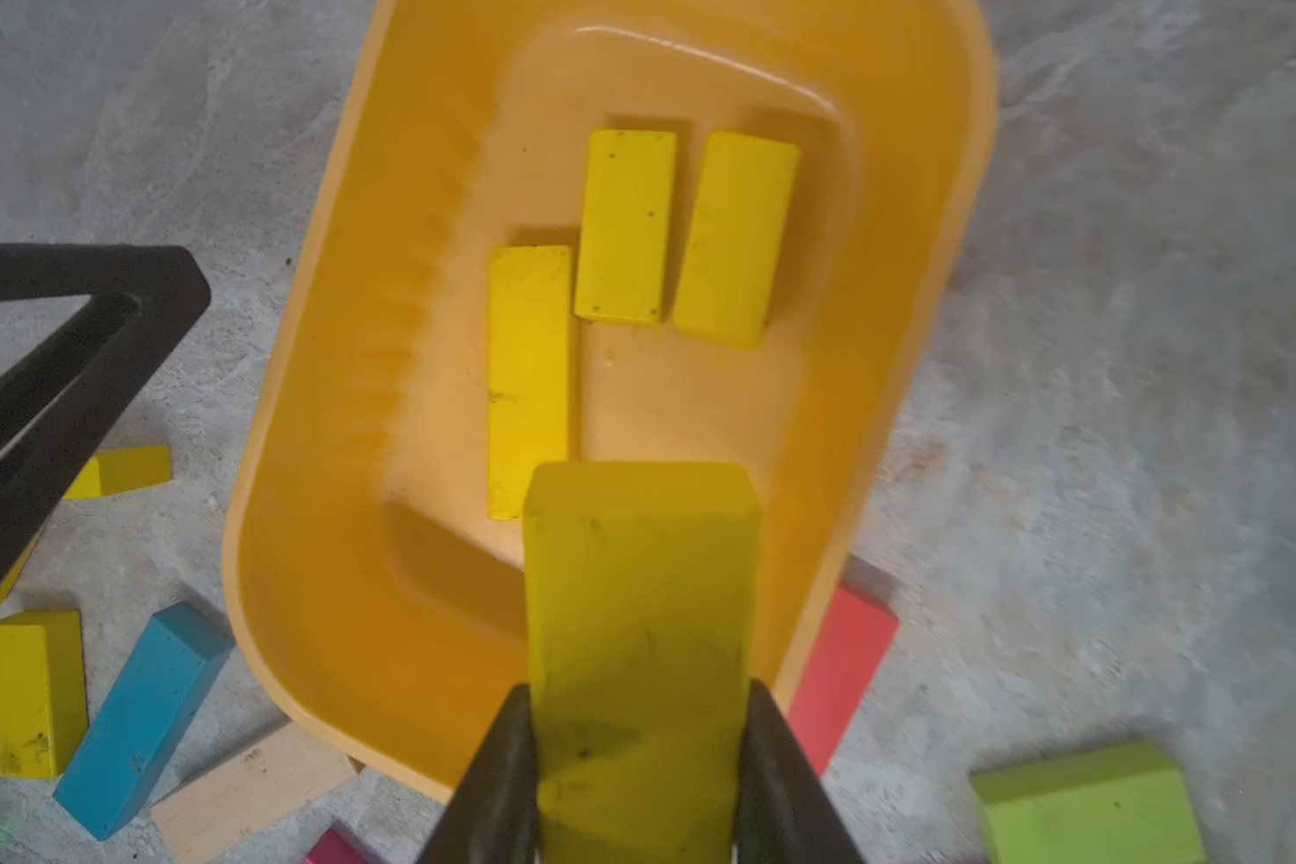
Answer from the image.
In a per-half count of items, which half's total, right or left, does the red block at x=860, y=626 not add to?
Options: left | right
left
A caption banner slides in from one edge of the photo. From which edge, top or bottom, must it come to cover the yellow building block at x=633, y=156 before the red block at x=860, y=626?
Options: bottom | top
top
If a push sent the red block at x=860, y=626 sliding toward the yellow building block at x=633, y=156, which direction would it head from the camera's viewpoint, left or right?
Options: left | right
left
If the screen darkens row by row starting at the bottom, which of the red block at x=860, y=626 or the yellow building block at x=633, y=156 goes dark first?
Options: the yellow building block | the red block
the red block
